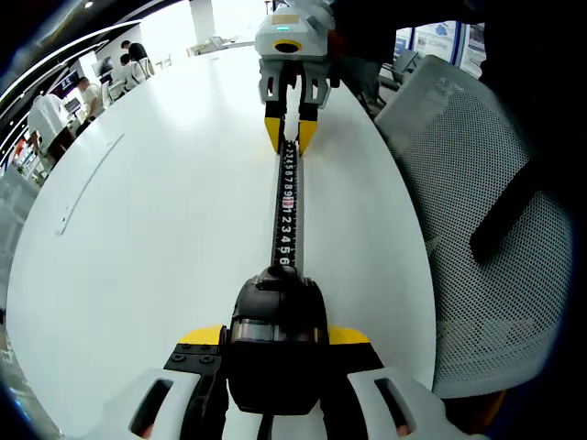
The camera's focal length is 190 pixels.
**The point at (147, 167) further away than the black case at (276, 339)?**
Yes.

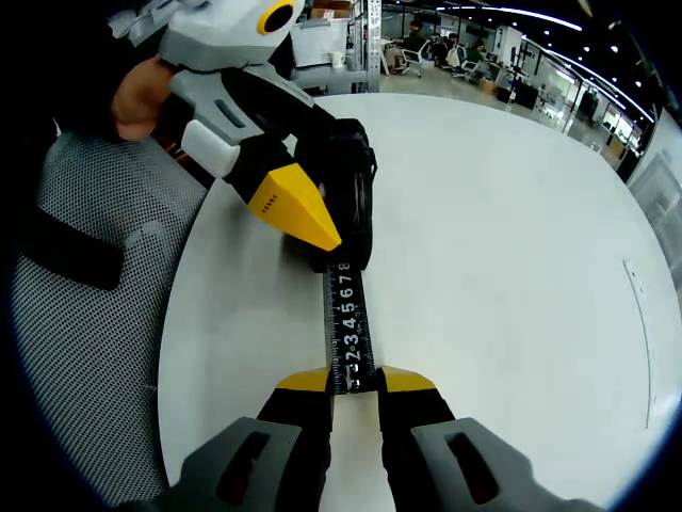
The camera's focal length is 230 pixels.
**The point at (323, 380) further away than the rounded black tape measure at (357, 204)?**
No.

